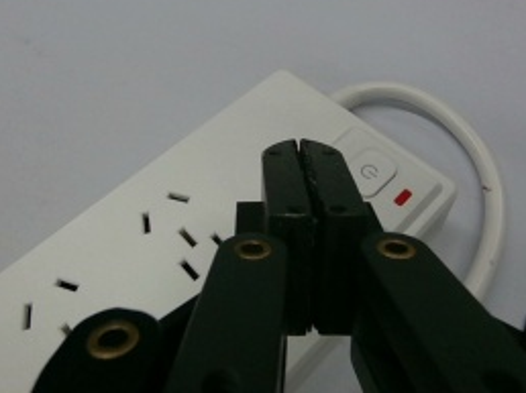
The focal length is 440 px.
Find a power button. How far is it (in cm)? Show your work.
Pixel: (374, 167)
Edge pixels: (357, 155), (382, 184)
Span in the image = √((382 − 357)² + (184 − 155)²) = 38 px
True span ≈ 1.3 cm
Distance from the camera = focal length × true span / span in the image = 440 × 1.3 / 38 = 15.1 cm
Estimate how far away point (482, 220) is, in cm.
16.3
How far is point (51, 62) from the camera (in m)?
0.23
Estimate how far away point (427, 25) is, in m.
0.23
